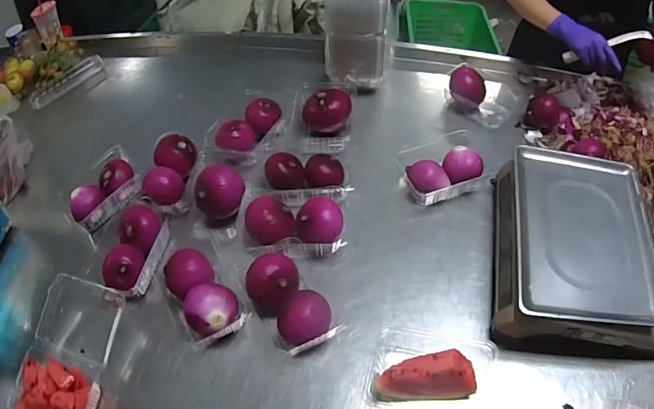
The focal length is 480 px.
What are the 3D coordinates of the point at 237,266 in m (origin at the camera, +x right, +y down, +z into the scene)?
(-0.143, 0.096, 0.746)

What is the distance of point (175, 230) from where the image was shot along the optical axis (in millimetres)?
856

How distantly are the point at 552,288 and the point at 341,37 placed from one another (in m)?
0.674

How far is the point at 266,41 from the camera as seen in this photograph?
3.964ft

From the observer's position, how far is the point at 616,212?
70.9 centimetres

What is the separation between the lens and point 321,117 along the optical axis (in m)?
0.969

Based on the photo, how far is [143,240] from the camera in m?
0.778

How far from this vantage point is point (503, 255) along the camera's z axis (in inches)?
28.50

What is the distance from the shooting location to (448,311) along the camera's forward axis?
733 millimetres

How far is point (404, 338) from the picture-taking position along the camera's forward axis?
2.330 feet

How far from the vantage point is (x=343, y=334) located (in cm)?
72.3

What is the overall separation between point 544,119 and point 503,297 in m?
0.481

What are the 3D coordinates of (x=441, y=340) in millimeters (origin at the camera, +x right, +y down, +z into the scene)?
(172, 210, 700)

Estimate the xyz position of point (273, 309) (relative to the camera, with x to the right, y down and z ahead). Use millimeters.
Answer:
(-86, 160, 727)

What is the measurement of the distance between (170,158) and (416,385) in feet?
1.994

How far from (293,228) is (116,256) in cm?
31.6

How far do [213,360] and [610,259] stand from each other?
657 millimetres
